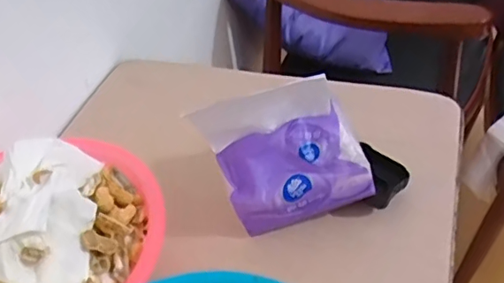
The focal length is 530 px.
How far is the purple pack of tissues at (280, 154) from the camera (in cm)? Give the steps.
Opposite edges: (223, 175), (351, 128)
True span ≈ 11.9 cm
Span in the image = √((351 − 223)² + (175 − 128)²) = 136 px
Depth = focal length × true span ÷ span in the image = 530 × 11.9 ÷ 136 = 46.4 cm
